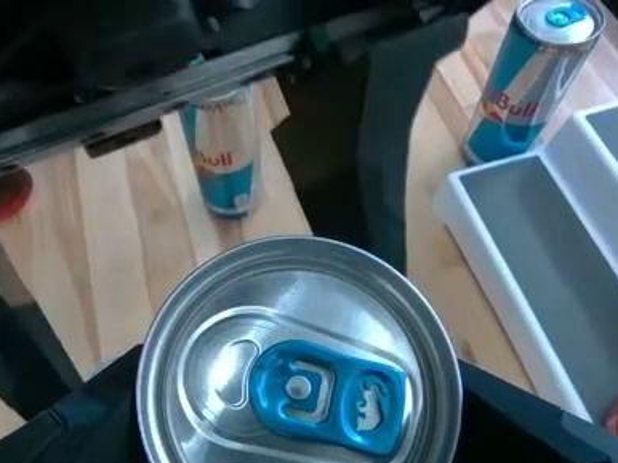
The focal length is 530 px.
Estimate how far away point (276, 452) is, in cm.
8.1
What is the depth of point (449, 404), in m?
0.083
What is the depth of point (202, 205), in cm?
44.6
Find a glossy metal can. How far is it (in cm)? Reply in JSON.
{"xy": [218, 120], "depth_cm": 33.4}
